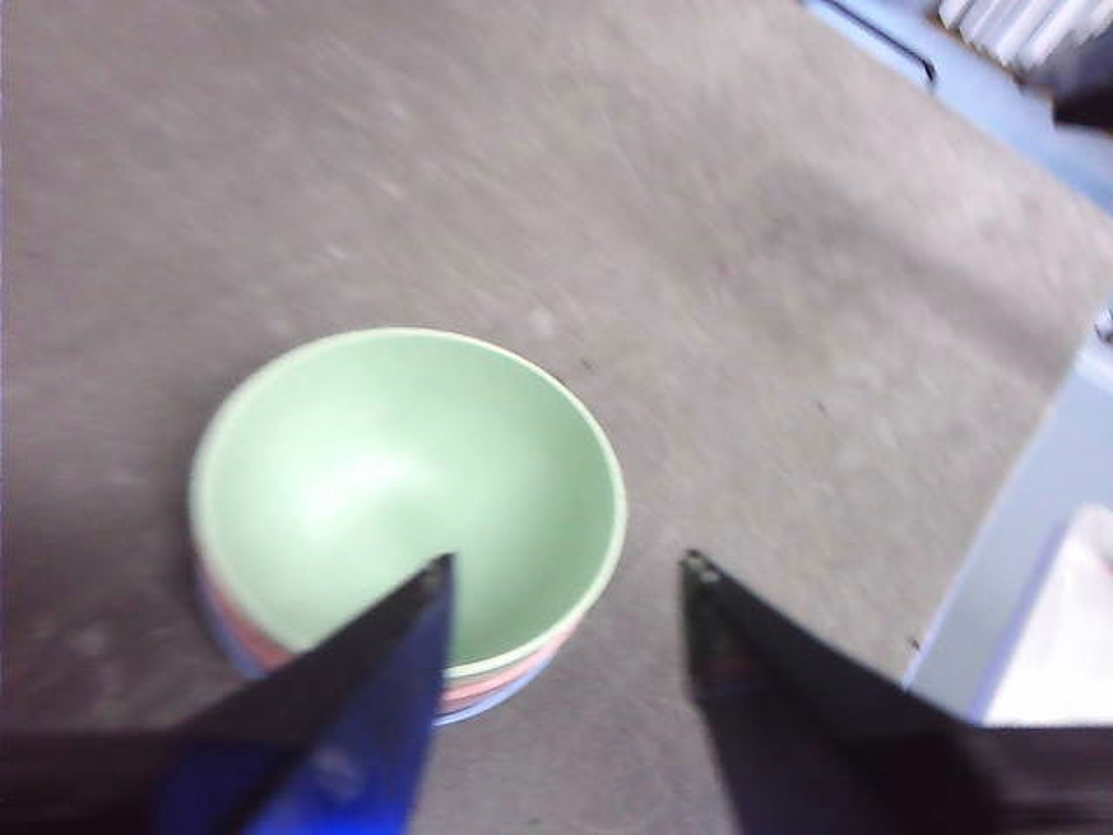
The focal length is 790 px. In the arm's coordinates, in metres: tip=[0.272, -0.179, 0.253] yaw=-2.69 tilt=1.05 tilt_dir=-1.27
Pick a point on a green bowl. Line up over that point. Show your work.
Green bowl: at (373, 453)
Where the gripper would land: below the picture
Gap right in the picture: about -0.046 m
Gap up in the picture: about 0.152 m
Picture right, in the arm's axes = (cos(yaw), sin(yaw)) = (cos(-2.69), sin(-2.69)) = (-0.900, -0.436)
Picture up, in the arm's axes = (-sin(yaw), cos(yaw)) = (0.436, -0.900)
Move = gap right * picture right + gap up * picture up = -0.046 * (-0.900, -0.436) + 0.152 * (0.436, -0.900) = (0.108, -0.117) m
New position = tip + move = (0.272, -0.179) + (0.108, -0.117) = (0.380, -0.296) m
Distance to move = sqrt(0.108^2 + (-0.117)^2) = 0.159 m
Lined up before the move (within 0.02 m)? 0.159 >= 0.02, so no
